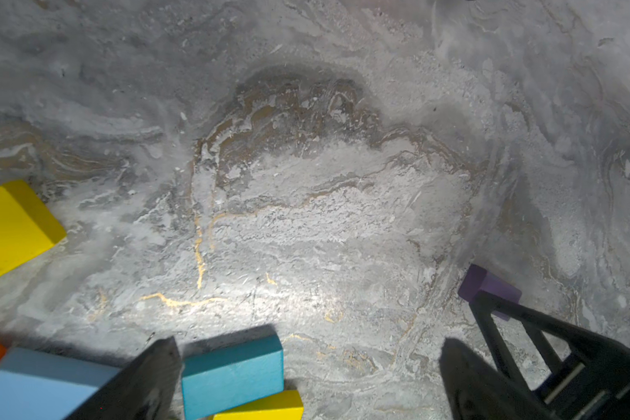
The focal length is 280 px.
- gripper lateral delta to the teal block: left: 4.5 centimeters
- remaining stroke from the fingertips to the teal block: 4.2 centimeters
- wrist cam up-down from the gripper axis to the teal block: down: 7.7 centimeters
